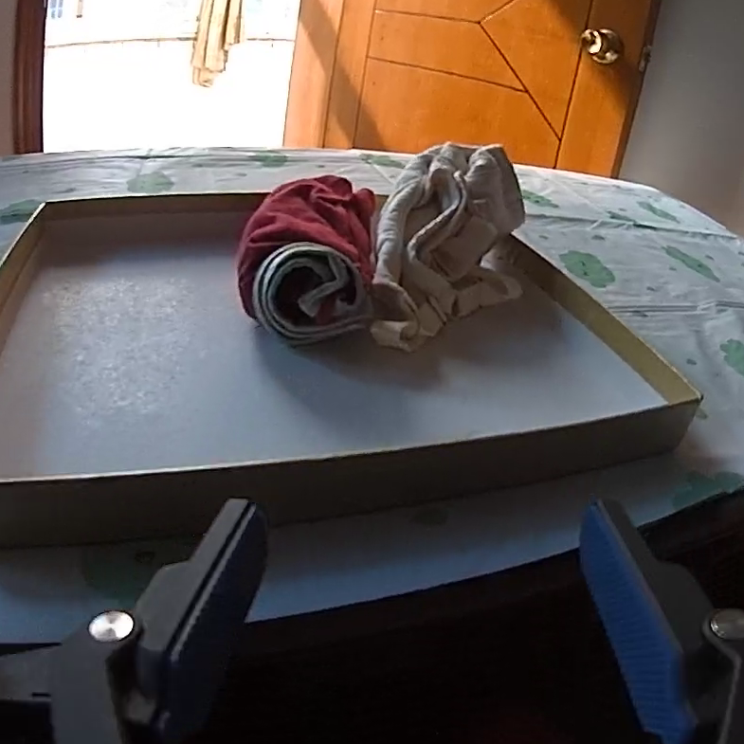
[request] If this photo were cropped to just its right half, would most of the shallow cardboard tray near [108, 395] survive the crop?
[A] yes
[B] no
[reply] B
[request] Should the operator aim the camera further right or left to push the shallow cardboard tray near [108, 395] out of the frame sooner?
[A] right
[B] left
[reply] A
